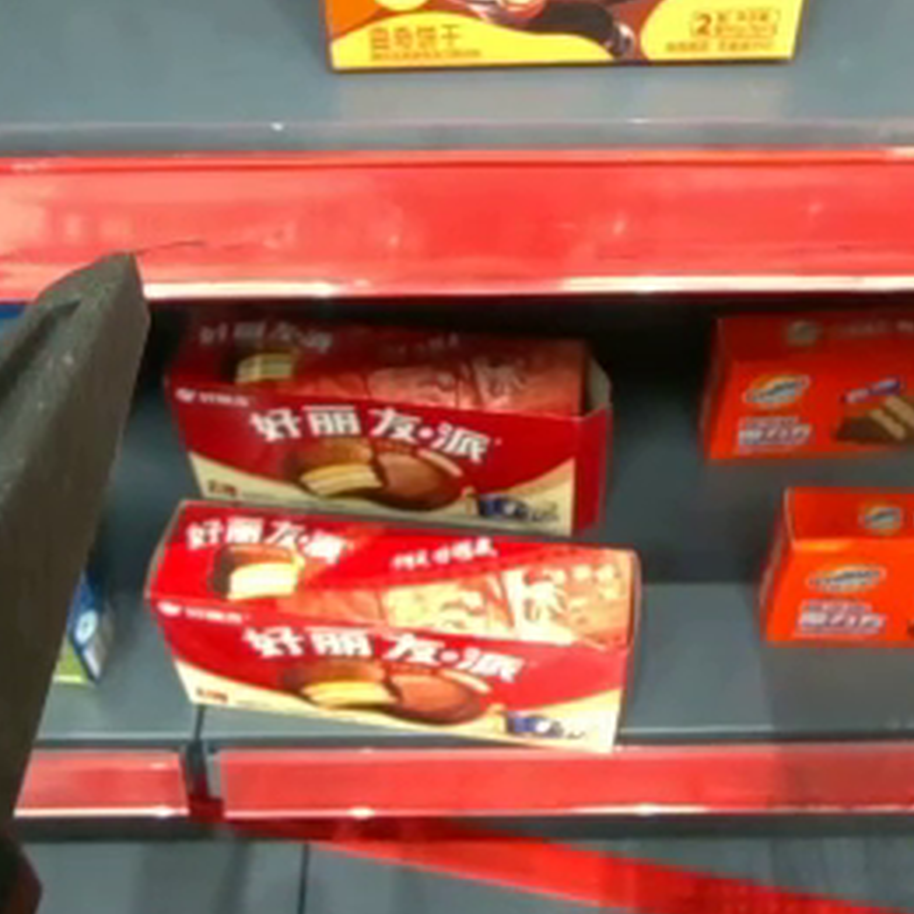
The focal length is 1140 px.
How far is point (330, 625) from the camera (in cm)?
51.4
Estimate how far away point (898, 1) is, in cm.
34.1
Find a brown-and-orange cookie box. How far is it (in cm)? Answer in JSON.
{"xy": [348, 618], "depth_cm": 51.1}
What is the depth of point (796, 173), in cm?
30.1
